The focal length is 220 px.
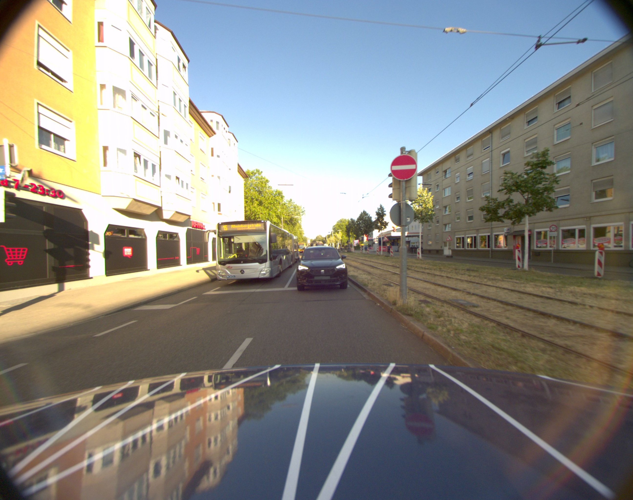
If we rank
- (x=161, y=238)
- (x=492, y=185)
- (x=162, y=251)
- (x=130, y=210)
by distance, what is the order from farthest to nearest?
1. (x=492, y=185)
2. (x=161, y=238)
3. (x=162, y=251)
4. (x=130, y=210)

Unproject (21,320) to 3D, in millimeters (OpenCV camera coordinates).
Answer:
(-7405, 1711, 5556)

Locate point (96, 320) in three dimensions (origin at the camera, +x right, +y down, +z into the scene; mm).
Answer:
(-5695, 1744, 5731)

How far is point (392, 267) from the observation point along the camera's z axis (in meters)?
16.8

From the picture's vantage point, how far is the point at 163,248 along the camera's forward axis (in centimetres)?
1483

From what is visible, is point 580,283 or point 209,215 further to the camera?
point 209,215

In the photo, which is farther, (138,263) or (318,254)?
(138,263)

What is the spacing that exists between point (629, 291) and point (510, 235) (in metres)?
17.8

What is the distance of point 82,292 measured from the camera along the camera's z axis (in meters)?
8.88

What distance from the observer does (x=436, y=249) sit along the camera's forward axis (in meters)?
36.3

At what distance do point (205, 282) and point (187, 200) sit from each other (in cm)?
751

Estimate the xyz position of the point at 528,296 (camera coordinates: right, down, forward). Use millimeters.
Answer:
(6644, 1386, 7005)

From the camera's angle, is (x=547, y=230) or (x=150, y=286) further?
(x=547, y=230)

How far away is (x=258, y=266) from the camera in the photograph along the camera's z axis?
32.1 feet

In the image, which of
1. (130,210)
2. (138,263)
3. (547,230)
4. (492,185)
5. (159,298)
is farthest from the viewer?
(492,185)

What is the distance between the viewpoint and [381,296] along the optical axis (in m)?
7.05

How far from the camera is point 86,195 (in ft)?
31.2

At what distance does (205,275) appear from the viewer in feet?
46.9

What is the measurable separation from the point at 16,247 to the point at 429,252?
4257 cm

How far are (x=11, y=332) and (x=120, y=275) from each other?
23.5 feet

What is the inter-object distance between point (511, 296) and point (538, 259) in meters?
19.4

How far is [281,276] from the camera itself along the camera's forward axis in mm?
12881

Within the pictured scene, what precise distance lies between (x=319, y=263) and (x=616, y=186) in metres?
21.7
